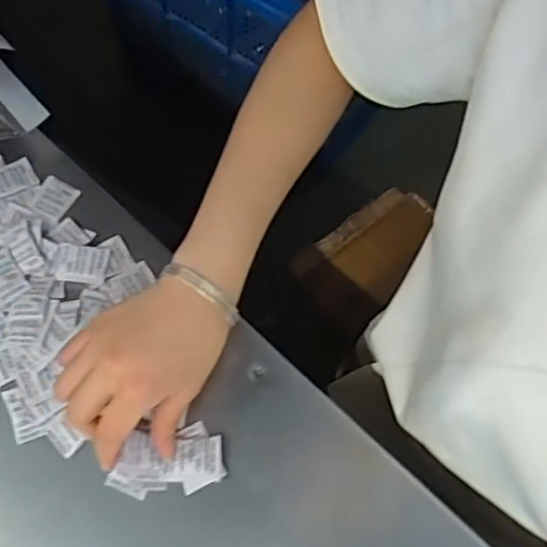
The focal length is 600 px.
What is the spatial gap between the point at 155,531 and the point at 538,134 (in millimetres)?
316

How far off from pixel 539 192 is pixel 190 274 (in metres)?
0.201

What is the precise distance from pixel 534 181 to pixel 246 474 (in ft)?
0.856

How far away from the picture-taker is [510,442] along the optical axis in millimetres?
364

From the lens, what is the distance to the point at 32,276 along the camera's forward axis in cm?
44.2

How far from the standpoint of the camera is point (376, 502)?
406mm

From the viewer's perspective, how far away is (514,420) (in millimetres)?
343

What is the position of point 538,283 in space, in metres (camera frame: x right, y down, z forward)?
(0.110, 0.005, 0.269)

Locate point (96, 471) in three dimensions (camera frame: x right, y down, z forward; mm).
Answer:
(-121, 134, 389)

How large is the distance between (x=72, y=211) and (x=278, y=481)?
0.861 feet

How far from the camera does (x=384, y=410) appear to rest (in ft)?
1.688

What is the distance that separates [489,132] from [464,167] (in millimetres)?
32

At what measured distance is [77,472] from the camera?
1.276ft

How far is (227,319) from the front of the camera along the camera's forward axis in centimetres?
38.2

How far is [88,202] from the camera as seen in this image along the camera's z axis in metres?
0.481

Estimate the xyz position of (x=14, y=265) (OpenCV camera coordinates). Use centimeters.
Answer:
(-19.9, -0.6, 44.0)

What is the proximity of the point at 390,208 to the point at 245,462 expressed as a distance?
42.5 cm

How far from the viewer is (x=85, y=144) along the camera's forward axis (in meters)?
1.184
